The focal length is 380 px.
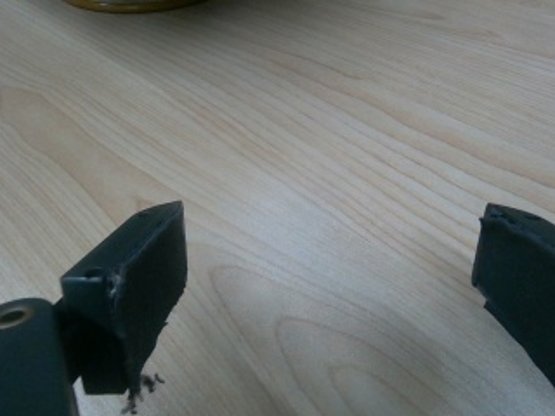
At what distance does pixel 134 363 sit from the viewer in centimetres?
7.2

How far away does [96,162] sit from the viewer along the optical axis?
0.562 ft

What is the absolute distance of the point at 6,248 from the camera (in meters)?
0.144

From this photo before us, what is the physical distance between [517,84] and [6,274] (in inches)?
10.02

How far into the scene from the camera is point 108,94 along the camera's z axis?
0.205 metres

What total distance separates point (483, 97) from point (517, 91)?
22mm

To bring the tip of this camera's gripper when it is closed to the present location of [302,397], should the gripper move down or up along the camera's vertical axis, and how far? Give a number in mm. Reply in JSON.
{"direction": "down", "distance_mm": 48}

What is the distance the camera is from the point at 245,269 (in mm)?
135

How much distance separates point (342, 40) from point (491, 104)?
98 millimetres

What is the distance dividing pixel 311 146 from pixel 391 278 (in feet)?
0.239

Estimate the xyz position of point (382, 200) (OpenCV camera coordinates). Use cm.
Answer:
(4.3, -0.3, 15.2)

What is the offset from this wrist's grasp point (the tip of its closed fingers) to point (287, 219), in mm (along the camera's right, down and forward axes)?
(-9, -2, 36)

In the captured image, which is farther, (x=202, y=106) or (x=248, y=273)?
(x=202, y=106)

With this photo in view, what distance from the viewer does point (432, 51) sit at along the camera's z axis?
225mm

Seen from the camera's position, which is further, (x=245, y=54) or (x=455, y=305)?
(x=245, y=54)

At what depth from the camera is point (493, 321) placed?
0.391 ft

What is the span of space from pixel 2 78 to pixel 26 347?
221 mm

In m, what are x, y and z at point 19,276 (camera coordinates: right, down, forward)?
(-0.091, 0.024, 0.137)

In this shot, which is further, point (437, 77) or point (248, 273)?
point (437, 77)

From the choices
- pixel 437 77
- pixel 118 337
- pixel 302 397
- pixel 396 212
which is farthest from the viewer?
pixel 437 77

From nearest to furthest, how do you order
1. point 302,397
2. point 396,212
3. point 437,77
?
point 302,397 < point 396,212 < point 437,77

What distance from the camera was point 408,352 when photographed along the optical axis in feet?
0.374

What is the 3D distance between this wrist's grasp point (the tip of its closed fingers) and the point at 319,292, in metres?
0.028

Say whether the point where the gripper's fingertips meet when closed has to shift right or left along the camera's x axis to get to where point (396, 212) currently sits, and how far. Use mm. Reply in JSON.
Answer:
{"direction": "right", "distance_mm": 34}

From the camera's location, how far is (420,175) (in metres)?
0.160

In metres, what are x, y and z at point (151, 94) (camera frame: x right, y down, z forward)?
(-0.067, -0.061, 0.204)

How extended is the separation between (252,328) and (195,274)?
0.096 ft
